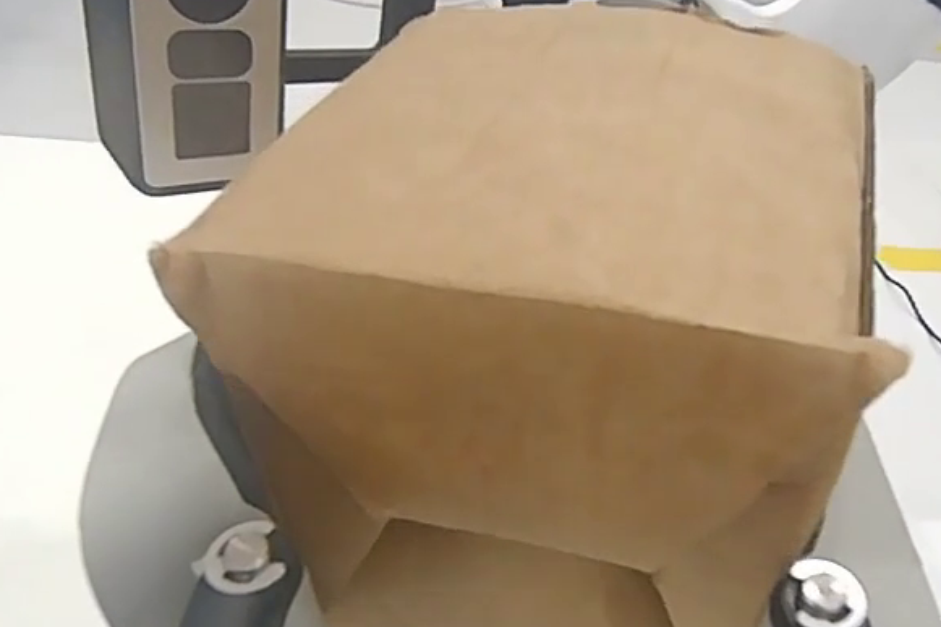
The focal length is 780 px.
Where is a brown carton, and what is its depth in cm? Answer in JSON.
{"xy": [533, 315], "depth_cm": 7.9}
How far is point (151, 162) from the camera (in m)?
0.158
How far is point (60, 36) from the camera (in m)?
2.018
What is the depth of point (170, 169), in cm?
16.1
